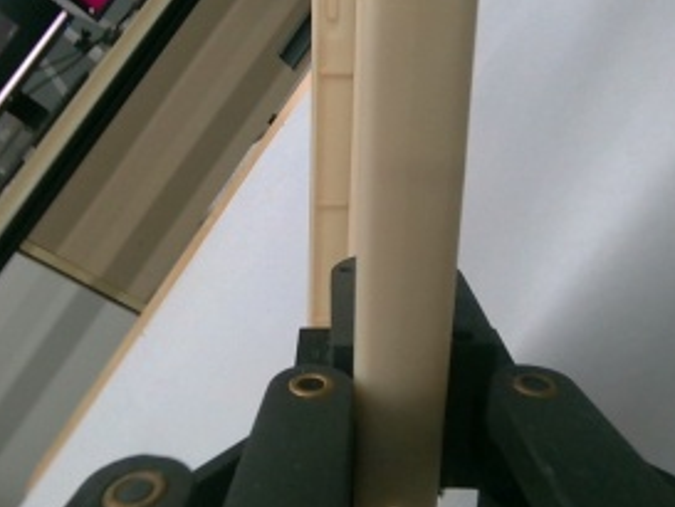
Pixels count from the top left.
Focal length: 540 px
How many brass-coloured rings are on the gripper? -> Three.
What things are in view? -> A black gripper, a long beige object, a white surface with a tan edge, and some equipment in the top left corner.
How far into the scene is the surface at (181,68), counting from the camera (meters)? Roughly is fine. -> 1.4 m
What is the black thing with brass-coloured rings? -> It is the robot's gripper.
